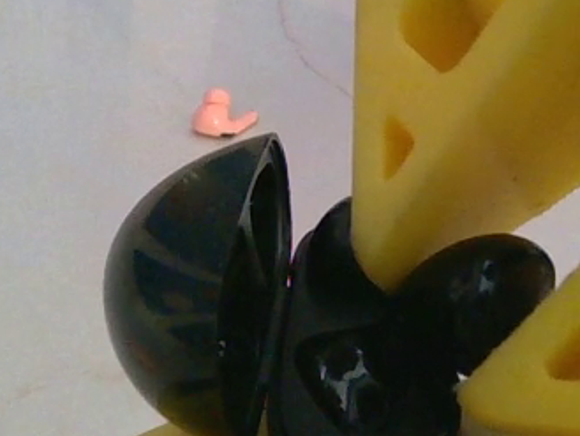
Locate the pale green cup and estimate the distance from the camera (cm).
I can't spot any pale green cup.
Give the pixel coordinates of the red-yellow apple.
I can't see the red-yellow apple here.
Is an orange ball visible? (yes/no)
No
